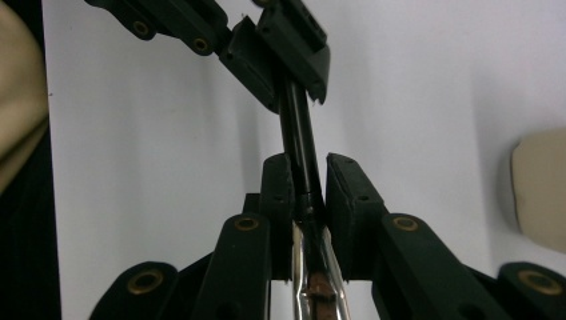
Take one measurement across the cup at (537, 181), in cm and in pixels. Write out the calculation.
Actual size ≈ 7.2 cm
Endpoints: (537, 132), (537, 243)
Apparent size = 243 - 132 = 111 px
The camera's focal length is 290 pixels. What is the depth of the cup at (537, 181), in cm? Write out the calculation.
Depth = focal length · actual size / apparent size = 290 · 7.2 / 111 = 18.8 cm
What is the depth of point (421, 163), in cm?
20.0
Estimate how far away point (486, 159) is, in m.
0.206
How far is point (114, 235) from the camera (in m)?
0.176
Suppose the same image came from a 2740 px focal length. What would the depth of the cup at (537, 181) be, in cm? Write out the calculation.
Depth = focal length · actual size / apparent size = 2740 · 7.2 / 111 = 177.7 cm
